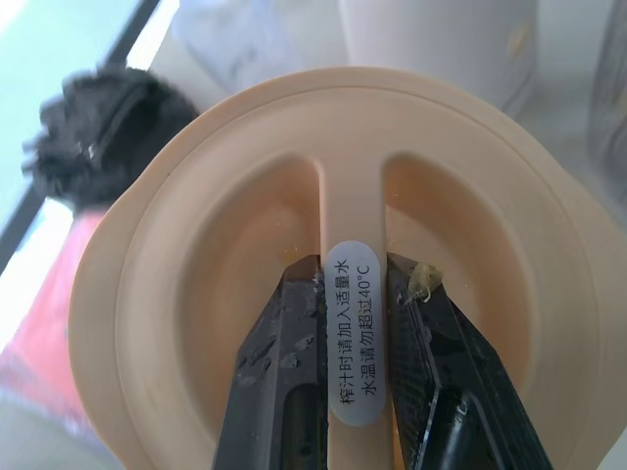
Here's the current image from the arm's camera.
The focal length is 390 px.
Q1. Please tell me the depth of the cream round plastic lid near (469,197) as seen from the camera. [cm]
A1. 10.1 centimetres, roughly.

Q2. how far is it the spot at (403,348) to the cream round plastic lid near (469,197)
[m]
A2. I'd say 0.048 metres.

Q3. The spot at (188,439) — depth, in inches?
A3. 3.6 inches.

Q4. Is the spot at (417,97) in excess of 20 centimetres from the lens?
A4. No

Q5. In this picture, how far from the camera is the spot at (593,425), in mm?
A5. Looks like 86 millimetres.

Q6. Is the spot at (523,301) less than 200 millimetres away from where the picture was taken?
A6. Yes

